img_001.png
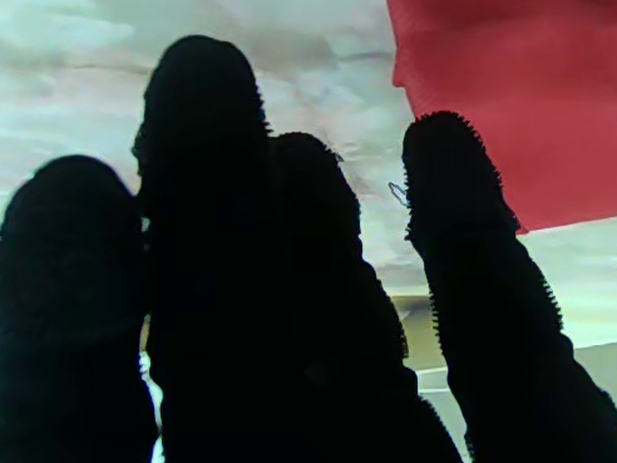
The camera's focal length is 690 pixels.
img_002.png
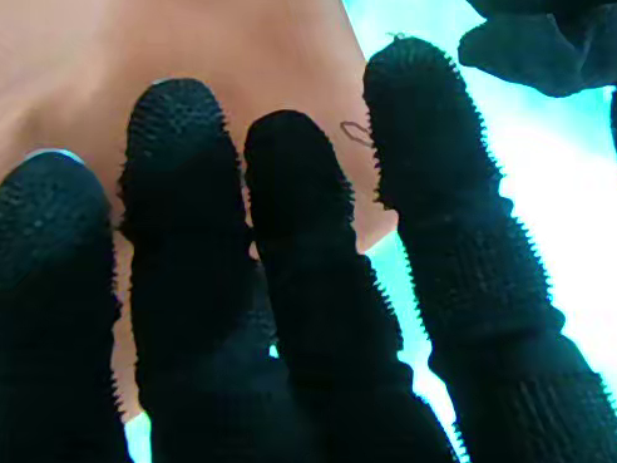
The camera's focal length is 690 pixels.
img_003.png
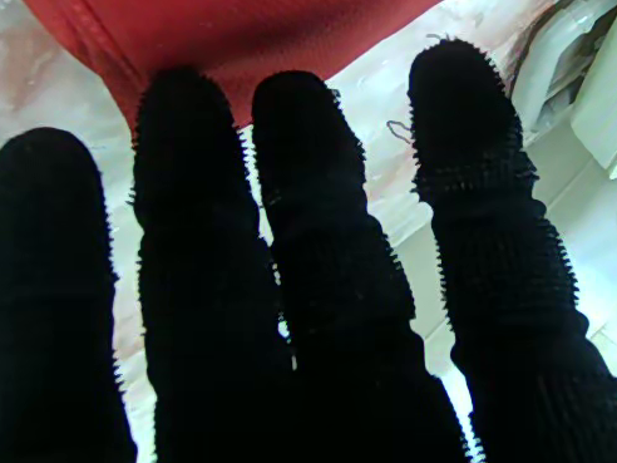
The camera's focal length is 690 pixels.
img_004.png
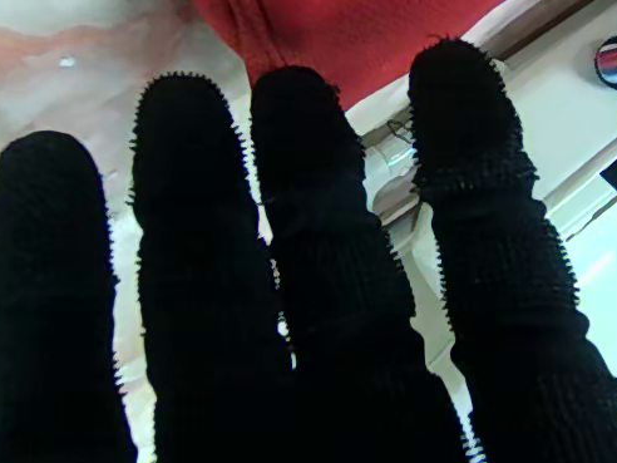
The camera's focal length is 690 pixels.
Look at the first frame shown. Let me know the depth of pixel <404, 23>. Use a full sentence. The camera is separated from pixel <404, 23> by 16.7 cm.
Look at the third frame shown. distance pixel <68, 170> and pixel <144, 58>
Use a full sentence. Going straight from pixel <68, 170> to pixel <144, 58> covers 2.6 cm.
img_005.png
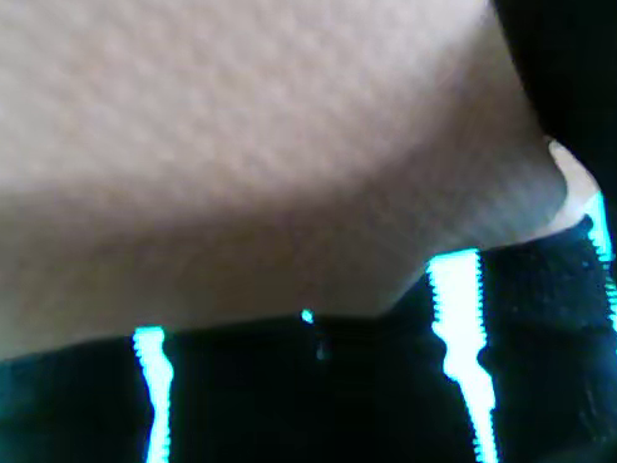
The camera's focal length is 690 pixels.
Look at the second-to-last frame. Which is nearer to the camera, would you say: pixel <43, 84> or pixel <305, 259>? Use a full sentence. Of pixel <305, 259> and pixel <43, 84>, the one nearer the lens is pixel <305, 259>.
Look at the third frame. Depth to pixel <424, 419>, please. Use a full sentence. Pixel <424, 419> has a depth from the camera of 9.7 cm.
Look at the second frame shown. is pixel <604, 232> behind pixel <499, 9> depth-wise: yes
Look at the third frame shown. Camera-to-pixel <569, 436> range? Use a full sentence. From the lens, pixel <569, 436> is about 9.2 cm away.
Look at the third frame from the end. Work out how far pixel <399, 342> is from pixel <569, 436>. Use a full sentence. As the crow flies, pixel <399, 342> to pixel <569, 436> is 2.7 cm.
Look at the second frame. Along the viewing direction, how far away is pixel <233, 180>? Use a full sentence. Pixel <233, 180> sits 10.5 cm from the camera.
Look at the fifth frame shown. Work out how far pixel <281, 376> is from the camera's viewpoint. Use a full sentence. In camera coordinates, pixel <281, 376> has a depth of 9.5 cm.
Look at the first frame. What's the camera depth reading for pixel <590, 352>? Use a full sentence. The depth of pixel <590, 352> is 49.7 cm.
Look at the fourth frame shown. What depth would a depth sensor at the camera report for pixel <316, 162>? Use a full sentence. The distance between the camera and pixel <316, 162> comes out to 10.7 cm.
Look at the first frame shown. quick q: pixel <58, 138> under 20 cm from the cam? no
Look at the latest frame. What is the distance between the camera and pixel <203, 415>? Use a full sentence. Pixel <203, 415> sits 9.3 cm from the camera.
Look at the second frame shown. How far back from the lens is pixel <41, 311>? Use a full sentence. Pixel <41, 311> appears at a camera distance of 10.0 cm.
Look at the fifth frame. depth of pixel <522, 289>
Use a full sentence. The camera is separated from pixel <522, 289> by 10.3 cm.
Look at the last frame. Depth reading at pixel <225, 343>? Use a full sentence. In camera coordinates, pixel <225, 343> has a depth of 9.8 cm.
